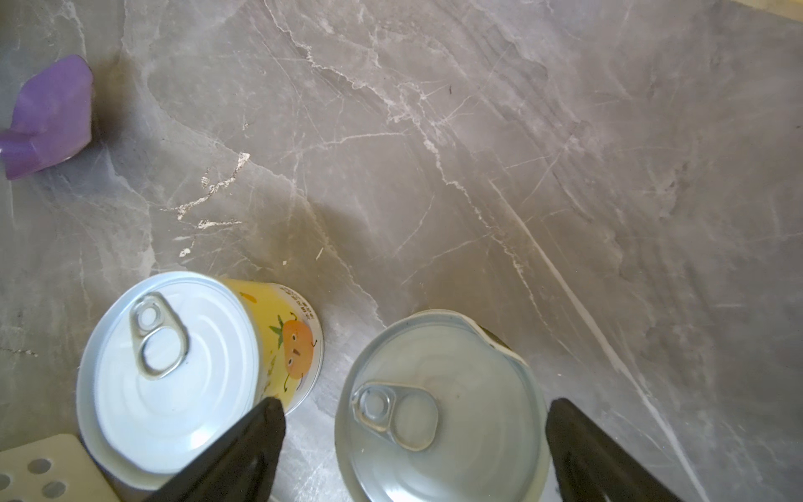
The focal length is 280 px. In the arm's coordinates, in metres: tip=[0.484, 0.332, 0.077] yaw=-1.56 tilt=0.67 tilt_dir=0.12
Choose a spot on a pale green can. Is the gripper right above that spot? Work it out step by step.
Pale green can: pixel (439, 412)
Going straight down, the gripper lands at: (412, 410)
Offset right in the picture ≈ 0.009 m
Offset up in the picture ≈ 0.000 m
Picture right, in the arm's axes = (cos(yaw), sin(yaw)) = (cos(-1.56), sin(-1.56)) = (0.011, -1.000)
Picture up, in the arm's axes = (-sin(yaw), cos(yaw)) = (1.000, 0.011)
Move = offset right · picture right + offset up · picture up = 0.009 · (0.011, -1.000) + 0.000 · (1.000, 0.011) = (0.000, -0.009) m
Goal = tip + move = (0.484, 0.332) + (0.000, -0.009) = (0.484, 0.323) m
Distance to move = √(0.000² + (-0.009)²) = 0.009 m
Lined up (within 0.02 m)? 0.009 < 0.02, so yes
